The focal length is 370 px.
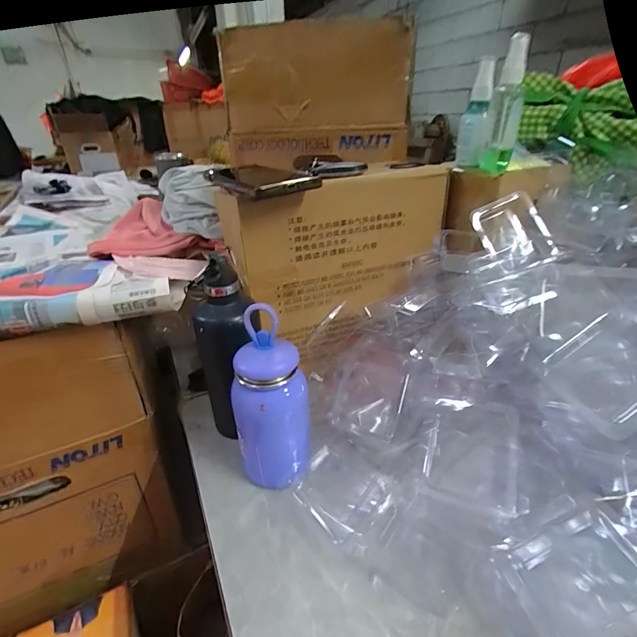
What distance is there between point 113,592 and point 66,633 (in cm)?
6.4

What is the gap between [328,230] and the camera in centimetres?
45.4

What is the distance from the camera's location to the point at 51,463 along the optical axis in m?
0.470

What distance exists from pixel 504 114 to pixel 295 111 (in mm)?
356

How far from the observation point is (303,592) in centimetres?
30.7

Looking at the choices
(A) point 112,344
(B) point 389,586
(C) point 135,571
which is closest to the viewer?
(B) point 389,586

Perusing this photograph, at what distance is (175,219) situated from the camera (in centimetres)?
55.8

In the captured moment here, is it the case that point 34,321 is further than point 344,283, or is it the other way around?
point 344,283

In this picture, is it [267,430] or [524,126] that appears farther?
[524,126]

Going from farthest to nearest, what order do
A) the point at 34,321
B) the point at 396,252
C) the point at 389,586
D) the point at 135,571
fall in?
the point at 135,571
the point at 396,252
the point at 34,321
the point at 389,586

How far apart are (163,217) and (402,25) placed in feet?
1.586

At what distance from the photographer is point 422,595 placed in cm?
29.9

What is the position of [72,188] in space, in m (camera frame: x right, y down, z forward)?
(-0.794, -0.421, 1.209)

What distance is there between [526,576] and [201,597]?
0.446 meters

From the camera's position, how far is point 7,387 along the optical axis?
0.417 m

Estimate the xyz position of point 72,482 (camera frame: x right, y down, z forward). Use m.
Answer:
(-0.328, 0.219, 0.498)

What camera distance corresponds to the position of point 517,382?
0.391 metres

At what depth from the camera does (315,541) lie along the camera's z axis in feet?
1.116

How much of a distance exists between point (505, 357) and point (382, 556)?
0.232 metres

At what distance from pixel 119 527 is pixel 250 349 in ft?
1.427

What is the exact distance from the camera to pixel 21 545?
1.652 ft

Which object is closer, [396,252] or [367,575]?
[367,575]

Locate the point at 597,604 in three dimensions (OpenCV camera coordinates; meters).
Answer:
(0.213, 0.218, 0.285)
